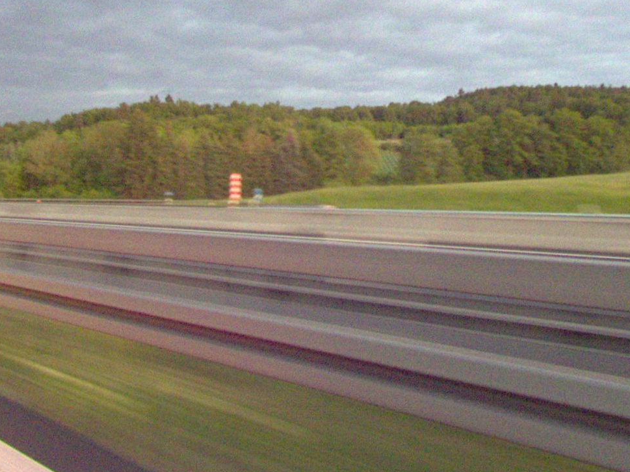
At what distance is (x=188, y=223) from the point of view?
94.7 ft

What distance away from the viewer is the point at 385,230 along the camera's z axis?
21.9 meters

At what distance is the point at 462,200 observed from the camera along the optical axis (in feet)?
219

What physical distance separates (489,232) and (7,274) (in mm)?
13036

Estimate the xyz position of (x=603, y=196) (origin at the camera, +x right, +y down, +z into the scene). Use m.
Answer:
(26.68, -3.67, 60.11)

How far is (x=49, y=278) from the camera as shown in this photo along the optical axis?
13.4 meters

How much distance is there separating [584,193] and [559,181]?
1888cm

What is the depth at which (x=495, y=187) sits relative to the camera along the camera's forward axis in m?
75.8

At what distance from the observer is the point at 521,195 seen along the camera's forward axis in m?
64.4

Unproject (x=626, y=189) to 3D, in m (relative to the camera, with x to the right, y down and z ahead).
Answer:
(31.87, -4.65, 66.41)

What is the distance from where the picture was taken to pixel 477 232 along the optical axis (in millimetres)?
19691

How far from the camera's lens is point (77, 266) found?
10.3 meters

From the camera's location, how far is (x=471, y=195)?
6771cm

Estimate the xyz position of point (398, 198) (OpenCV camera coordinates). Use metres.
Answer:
(9.24, -4.05, 71.69)

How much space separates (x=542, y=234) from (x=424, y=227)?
381cm

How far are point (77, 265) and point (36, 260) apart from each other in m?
1.39
